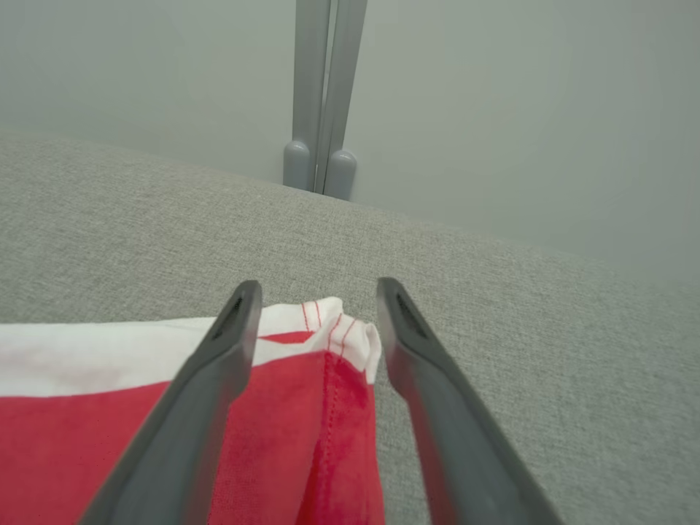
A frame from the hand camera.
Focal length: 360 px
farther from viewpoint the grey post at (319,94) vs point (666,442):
grey post at (319,94)
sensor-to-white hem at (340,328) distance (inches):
5.9
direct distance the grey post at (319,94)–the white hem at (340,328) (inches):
15.8
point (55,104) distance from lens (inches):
21.4
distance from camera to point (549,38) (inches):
15.1
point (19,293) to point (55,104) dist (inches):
23.9
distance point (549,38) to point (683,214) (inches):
11.4
